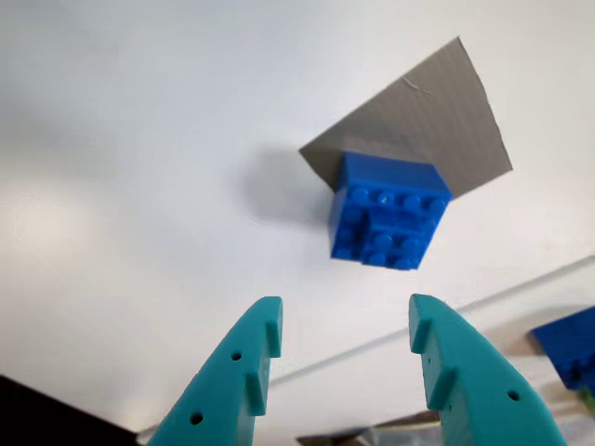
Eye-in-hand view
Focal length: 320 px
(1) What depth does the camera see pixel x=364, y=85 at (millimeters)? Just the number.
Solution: 88
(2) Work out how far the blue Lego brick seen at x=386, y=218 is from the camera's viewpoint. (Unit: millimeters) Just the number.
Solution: 89
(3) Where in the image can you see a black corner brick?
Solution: not found
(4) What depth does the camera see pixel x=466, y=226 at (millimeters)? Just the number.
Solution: 119
